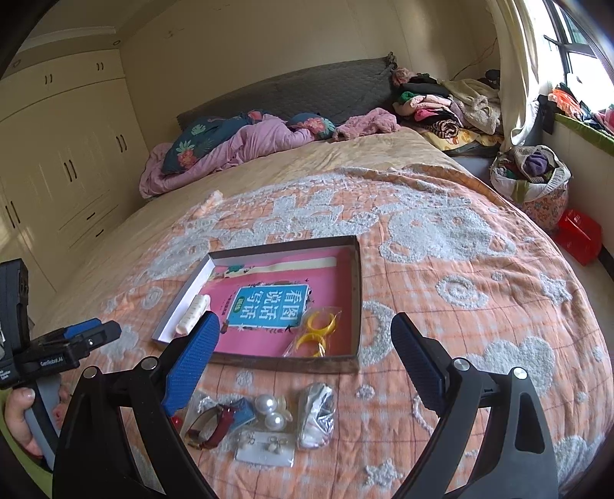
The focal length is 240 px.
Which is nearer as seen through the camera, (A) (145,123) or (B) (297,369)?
(B) (297,369)

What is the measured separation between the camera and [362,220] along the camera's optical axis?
497mm

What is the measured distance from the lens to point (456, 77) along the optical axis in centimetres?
131.6

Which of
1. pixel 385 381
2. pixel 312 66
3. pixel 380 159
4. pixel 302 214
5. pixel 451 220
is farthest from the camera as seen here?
pixel 312 66

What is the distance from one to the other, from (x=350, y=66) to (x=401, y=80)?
458 millimetres

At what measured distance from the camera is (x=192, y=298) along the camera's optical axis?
0.399m

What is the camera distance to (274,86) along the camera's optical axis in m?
1.705

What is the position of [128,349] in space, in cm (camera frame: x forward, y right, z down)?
(32.5, -33.5, 18.4)

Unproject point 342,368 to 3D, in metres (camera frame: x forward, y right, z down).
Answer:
(0.233, 0.041, 0.127)

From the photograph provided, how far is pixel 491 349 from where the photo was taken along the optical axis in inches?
7.59

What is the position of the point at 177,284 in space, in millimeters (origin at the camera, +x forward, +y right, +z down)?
(454, -277, 70)

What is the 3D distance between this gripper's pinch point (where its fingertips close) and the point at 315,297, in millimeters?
220

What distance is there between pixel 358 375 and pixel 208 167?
1591 mm

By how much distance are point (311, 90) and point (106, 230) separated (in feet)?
7.912

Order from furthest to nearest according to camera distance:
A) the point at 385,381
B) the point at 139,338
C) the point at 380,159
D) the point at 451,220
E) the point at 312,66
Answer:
the point at 312,66 > the point at 380,159 > the point at 451,220 > the point at 139,338 > the point at 385,381

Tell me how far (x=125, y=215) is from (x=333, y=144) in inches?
91.07

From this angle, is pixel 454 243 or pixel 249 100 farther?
pixel 249 100

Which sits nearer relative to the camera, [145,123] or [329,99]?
[329,99]

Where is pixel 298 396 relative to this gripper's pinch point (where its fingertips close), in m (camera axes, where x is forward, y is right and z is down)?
(0.102, -0.008, 0.127)

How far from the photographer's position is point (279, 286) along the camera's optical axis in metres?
0.381

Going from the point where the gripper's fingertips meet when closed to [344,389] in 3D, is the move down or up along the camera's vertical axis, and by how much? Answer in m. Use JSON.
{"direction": "down", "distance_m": 0.114}

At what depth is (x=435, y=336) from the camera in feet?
0.773

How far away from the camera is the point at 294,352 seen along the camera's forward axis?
0.854 ft

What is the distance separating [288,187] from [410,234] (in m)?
0.470

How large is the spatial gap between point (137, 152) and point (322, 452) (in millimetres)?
3218

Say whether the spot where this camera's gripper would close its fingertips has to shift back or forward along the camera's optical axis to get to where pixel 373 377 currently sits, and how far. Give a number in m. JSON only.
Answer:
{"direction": "forward", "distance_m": 0.094}

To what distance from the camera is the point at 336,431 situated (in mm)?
188
